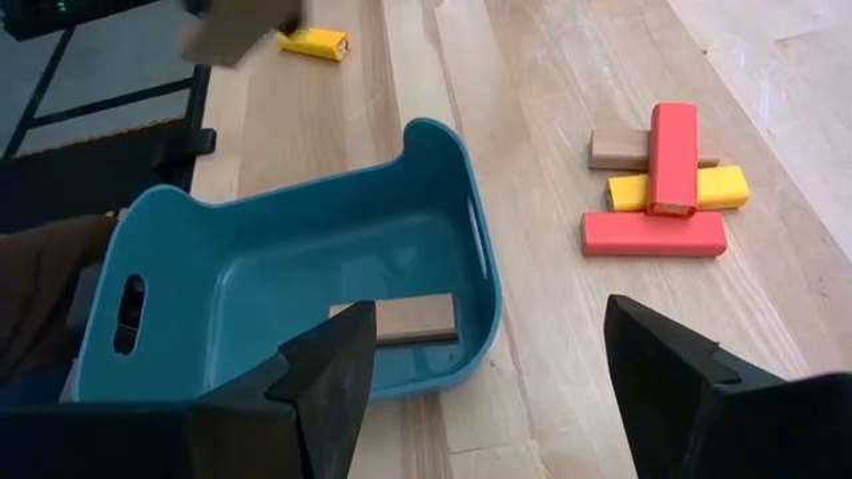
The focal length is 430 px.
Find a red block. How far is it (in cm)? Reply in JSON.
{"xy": [672, 164], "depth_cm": 24.9}
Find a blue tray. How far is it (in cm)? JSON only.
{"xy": [370, 233], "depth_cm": 29.7}
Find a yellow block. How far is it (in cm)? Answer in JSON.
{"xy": [723, 186], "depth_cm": 25.1}
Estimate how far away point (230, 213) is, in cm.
27.7
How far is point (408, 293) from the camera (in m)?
0.272
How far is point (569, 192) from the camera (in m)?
0.286
